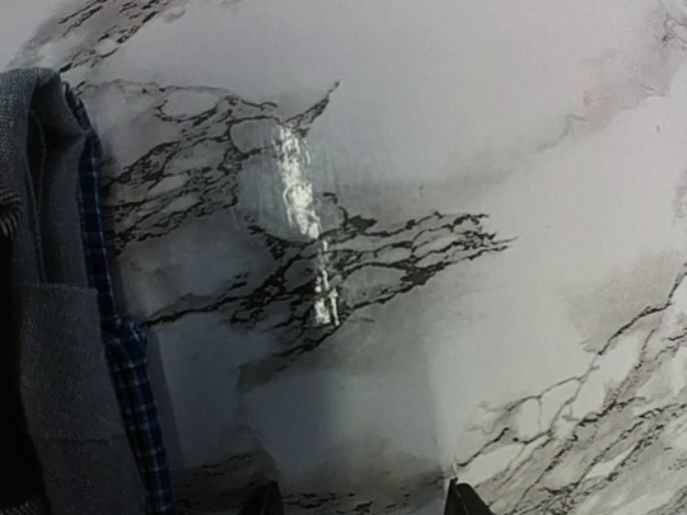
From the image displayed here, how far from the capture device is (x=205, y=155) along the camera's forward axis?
0.307 ft

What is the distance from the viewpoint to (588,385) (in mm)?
108

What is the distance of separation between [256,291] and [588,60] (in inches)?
4.76

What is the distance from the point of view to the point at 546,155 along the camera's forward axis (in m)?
0.107

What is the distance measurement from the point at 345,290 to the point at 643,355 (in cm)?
9.9

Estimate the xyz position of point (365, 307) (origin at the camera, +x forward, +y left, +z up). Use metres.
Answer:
(0.098, -0.005, -0.011)

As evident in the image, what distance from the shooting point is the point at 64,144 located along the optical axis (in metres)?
0.064

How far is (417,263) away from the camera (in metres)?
0.101

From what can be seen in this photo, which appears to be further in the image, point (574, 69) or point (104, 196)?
point (574, 69)

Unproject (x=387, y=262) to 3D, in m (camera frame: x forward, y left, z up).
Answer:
(0.099, -0.010, -0.001)

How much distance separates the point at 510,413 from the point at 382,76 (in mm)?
94

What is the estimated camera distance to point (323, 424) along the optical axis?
96mm

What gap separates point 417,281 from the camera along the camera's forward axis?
10.0 cm

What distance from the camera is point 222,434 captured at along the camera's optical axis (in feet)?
0.303

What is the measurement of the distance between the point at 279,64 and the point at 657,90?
0.419ft

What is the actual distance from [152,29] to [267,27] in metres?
0.030

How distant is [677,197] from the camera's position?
0.380 feet

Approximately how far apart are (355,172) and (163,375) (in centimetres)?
6.5

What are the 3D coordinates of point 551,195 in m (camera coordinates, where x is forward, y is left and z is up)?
(0.107, -0.056, 0.018)
